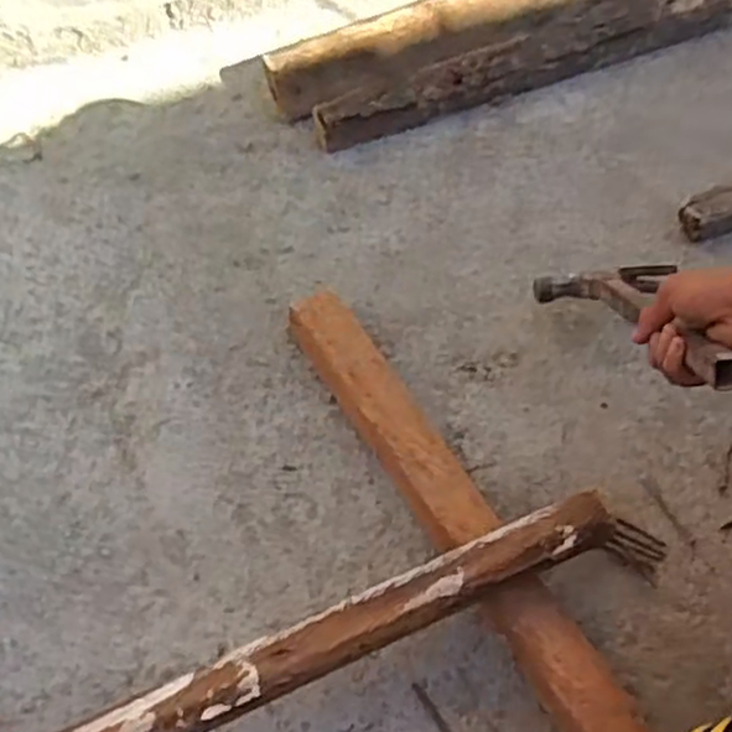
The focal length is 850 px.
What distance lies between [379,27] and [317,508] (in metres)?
0.575

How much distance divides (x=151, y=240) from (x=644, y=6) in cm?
63.7

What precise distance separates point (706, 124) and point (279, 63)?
511 millimetres

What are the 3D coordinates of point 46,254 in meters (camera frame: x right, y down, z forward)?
(-0.350, -0.121, 0.971)

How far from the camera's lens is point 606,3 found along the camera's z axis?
1072 mm

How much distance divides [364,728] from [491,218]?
544 millimetres

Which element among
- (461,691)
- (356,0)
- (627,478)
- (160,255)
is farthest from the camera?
(356,0)

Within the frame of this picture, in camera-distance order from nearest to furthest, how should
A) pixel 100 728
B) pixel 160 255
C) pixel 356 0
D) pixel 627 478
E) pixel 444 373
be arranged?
1. pixel 100 728
2. pixel 627 478
3. pixel 444 373
4. pixel 160 255
5. pixel 356 0

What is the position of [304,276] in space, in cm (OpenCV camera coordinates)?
(-6.5, -9.4, 92.2)

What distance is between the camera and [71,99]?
1.157 meters

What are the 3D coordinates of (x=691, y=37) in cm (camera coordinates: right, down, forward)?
(40.6, -40.7, 105.1)

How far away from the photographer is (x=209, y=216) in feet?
3.180

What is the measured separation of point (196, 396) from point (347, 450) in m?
0.165

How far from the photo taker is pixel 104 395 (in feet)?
2.842

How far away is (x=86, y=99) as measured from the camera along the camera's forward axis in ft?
3.808

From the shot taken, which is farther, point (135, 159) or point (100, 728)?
point (135, 159)

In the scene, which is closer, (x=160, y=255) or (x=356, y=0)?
(x=160, y=255)

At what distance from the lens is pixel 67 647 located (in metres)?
0.731

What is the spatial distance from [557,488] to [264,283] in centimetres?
38.1

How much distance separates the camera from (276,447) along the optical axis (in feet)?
2.687

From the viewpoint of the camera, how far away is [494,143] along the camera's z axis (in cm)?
99.2

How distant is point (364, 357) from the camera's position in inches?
31.99

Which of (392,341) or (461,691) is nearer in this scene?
(461,691)
